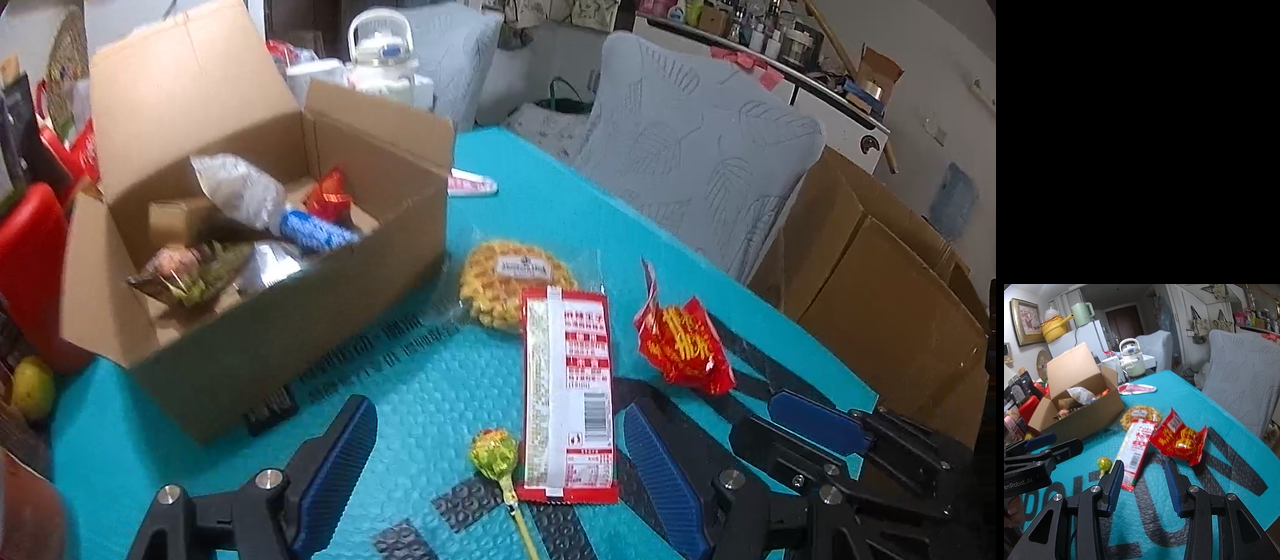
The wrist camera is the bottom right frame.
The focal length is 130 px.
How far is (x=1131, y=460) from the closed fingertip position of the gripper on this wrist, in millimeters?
93

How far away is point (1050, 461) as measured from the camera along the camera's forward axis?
86 millimetres

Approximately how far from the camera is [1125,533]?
0.132 meters

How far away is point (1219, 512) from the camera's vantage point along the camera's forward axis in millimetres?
57

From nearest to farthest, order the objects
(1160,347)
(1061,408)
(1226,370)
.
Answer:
(1061,408)
(1226,370)
(1160,347)

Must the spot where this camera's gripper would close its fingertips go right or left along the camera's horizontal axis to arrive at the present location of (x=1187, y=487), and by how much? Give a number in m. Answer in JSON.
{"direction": "right", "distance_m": 0.027}

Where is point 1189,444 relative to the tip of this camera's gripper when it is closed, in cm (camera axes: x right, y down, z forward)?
(6.9, -0.9, 6.3)

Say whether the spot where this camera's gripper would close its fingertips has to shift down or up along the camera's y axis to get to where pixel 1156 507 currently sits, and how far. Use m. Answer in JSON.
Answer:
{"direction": "down", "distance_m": 0.078}

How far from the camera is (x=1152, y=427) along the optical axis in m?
0.235

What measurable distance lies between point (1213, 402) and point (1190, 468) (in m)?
0.188

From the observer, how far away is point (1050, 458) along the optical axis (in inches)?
3.60

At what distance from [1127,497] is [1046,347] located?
55.42 inches

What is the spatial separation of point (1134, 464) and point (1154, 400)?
0.219 meters

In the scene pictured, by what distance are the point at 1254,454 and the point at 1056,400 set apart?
0.613m

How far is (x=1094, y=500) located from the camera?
6.6 cm

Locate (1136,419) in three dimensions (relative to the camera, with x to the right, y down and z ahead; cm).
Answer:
(-1.2, -0.6, 27.3)

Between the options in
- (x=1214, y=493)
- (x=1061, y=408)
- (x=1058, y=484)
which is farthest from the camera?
(x=1061, y=408)

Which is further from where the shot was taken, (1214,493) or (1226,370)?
(1226,370)

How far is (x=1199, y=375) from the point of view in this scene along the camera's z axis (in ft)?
4.959

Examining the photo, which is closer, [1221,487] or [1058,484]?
[1221,487]

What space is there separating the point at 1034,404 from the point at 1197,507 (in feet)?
1.715

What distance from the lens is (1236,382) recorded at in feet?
1.427

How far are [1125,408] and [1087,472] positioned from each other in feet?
0.696

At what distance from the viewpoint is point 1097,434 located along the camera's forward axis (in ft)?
1.065

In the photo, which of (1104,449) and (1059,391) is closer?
(1104,449)

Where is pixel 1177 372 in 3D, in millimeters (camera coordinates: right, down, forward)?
(534, -766, 1860)

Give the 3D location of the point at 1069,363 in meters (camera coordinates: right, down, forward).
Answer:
(-0.322, -0.265, 0.477)
